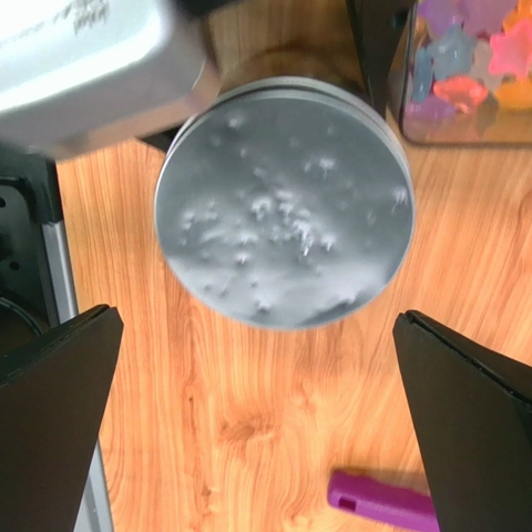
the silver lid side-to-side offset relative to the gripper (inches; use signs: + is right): 0.4
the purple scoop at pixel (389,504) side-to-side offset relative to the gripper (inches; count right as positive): 3.7
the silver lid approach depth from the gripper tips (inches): 1.1
